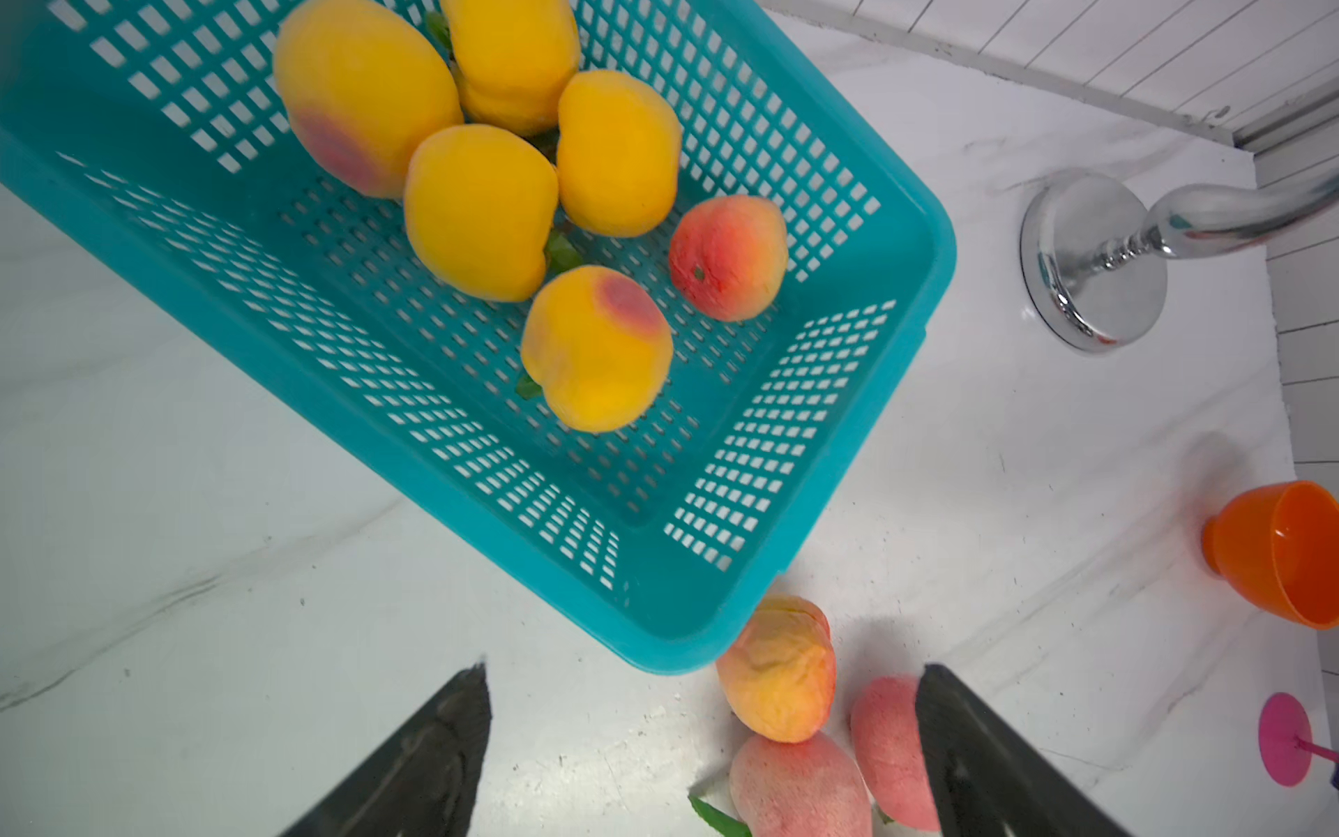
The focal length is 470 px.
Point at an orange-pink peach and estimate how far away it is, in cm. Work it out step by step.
Position in the image: (727, 245)
Edges: (669, 258), (787, 258)
Size in the image = 787 - 669 = 118 px
Real size ~ 6.7 cm
Distance from the camera = focal length * real size / size in the image = 470 * 6.7 / 118 = 26.7 cm
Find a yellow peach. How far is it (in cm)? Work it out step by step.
Position in the image: (597, 344)
Edges: (540, 386), (657, 306)
Size in the image = sqrt((657 - 540)**2 + (386 - 306)**2) = 142 px
Real size ~ 7.1 cm
Distance from the camera = focal length * real size / size in the image = 470 * 7.1 / 142 = 23.5 cm
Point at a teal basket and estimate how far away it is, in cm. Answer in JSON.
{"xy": [653, 521], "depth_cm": 28.8}
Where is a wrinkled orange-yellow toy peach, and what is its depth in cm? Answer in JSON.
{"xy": [778, 667], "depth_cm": 24.5}
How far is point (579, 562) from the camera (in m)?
0.198
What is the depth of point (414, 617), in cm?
25.6
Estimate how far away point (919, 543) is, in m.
0.348
